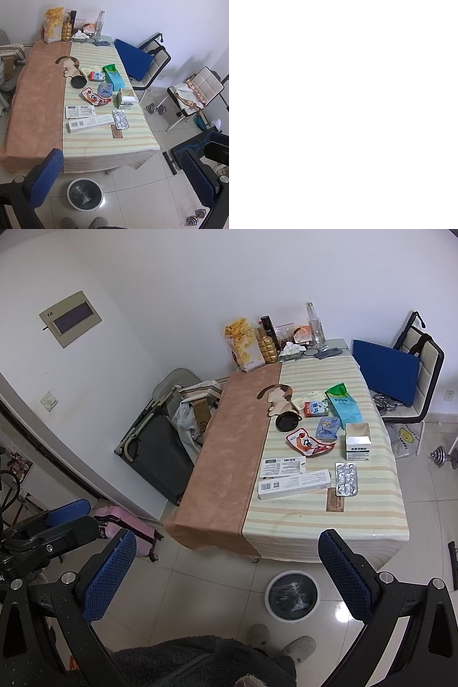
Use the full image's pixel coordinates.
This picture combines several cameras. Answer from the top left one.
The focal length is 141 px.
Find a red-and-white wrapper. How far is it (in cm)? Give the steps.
Position in the image: (94, 97)
Edges: (81, 91), (106, 104)
Apparent span = sqrt((106 - 81)^2 + (104 - 91)^2) = 28 px
Real span ≈ 15.3 cm
Distance from the camera = focal length * real span / apparent span = 141 * 15.3 / 28 = 77.0 cm
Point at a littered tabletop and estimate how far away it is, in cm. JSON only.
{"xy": [97, 143], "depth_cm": 60.4}
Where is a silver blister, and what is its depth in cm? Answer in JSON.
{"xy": [120, 120], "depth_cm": 72.2}
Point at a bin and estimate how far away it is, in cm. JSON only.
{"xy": [85, 194], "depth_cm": 98.4}
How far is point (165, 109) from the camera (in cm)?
192.5
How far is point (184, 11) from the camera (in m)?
1.203
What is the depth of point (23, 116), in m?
0.541
